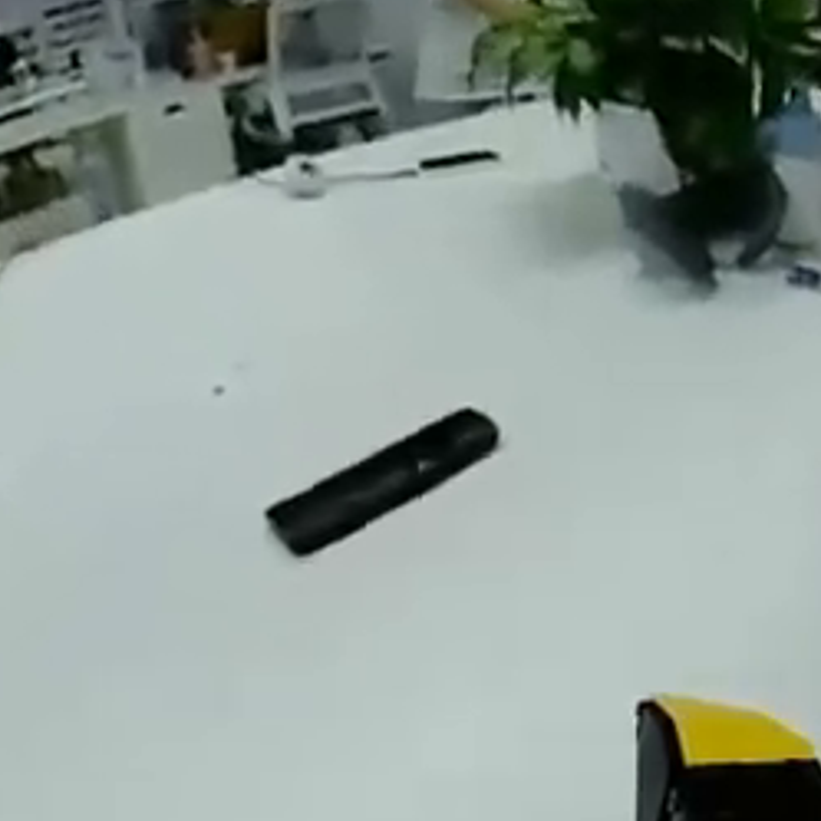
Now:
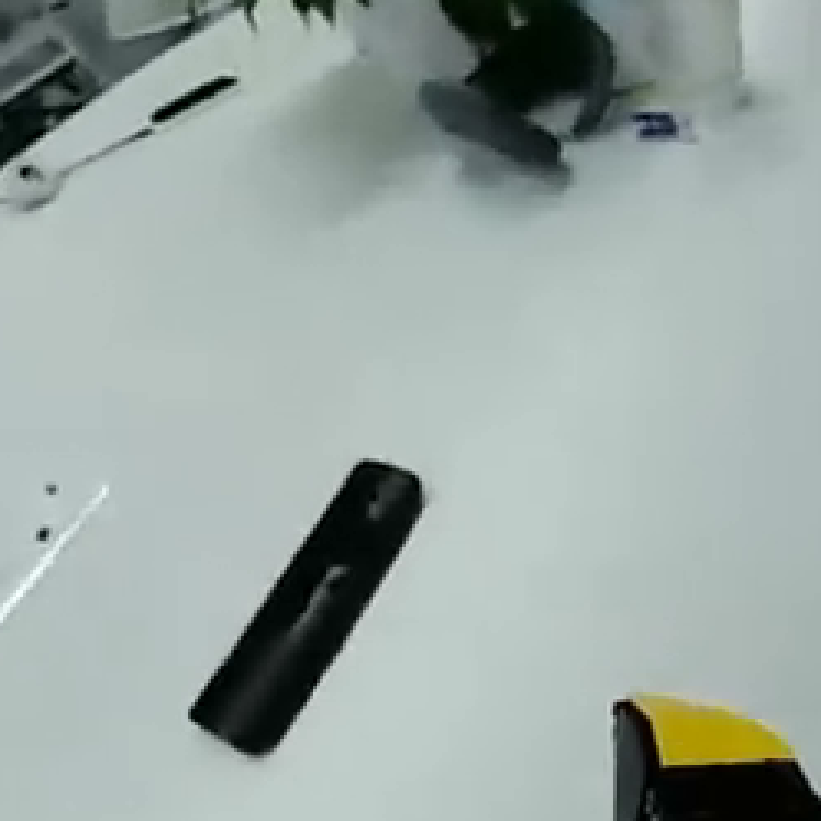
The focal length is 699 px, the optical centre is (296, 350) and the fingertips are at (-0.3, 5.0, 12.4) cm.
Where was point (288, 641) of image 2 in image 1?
[362, 494]
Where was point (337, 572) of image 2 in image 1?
[423, 465]
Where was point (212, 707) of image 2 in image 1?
[286, 513]
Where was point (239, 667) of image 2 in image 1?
[317, 496]
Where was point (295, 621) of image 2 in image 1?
[373, 484]
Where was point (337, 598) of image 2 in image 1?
[412, 480]
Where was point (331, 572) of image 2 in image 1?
[419, 464]
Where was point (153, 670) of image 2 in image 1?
[247, 479]
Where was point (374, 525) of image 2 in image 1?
[455, 447]
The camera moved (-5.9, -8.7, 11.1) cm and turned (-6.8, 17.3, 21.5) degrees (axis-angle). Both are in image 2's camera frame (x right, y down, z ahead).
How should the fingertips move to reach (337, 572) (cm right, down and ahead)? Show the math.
Same point in image 1: (423, 465)
Lens distortion: small
Without the rotation = (423, 465) rotated by (6.8, -17.3, -21.5) degrees = (232, 367)
Disparity in y = 367 - 572 = -205 px
Pixels from centre = 367 - 350 = 17 px
Depth = (focal length × move down - pixels from centre × move ahead) / disparity = (699 × (-8.7) - 17 × 11.1) / (-205) = (-6081.3 - 188.7) / (-205) = -6270 / (-205) = 30.6 cm
Right of the camera ≈ 1.9 cm
Down from the camera ≈ 10.1 cm
From the fingertips = (right, down, depth) - fingertips = (1.9, 10.1, 30.6) - (-0.3, 5.0, 12.4) = (2.2, 5.1, 18.2) cm
Between the fingers? no
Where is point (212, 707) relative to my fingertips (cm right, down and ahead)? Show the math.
Same point in image 1: (286, 513)
Lens distortion: too large to triangulate
Depth by eye ≈ 27.2 cm
Right of the camera ≈ -3.6 cm
Down from the camera ≈ 15.4 cm
From the fingertips = (right, down, depth) - fingertips = (-3.6, 15.4, 27.2) - (-0.3, 5.0, 12.4) = (-3.3, 10.4, 14.8) cm
Between the fingers? no
